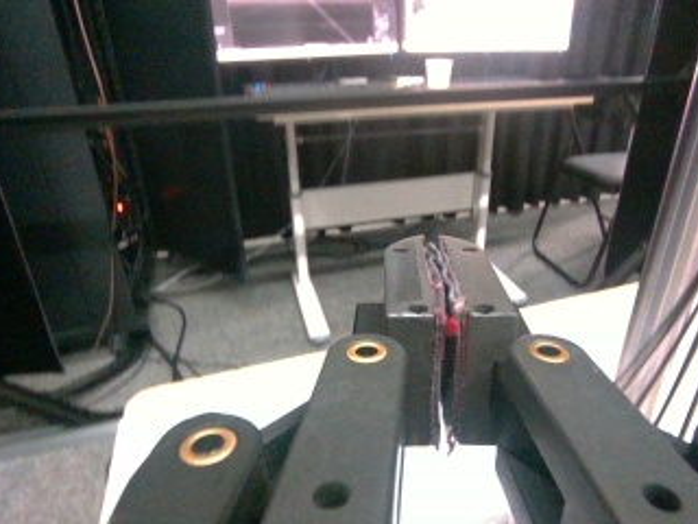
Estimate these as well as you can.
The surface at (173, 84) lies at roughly 1.52 metres from the camera.
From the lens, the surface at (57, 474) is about 1.16 metres away.
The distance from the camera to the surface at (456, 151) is 2.02 metres.
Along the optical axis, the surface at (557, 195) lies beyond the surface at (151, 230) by 0.50 metres.
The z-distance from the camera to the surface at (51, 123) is 0.93 metres.
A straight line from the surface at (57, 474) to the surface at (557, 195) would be 2.41 metres long.
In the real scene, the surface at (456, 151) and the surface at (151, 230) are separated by 1.31 metres, point to point.
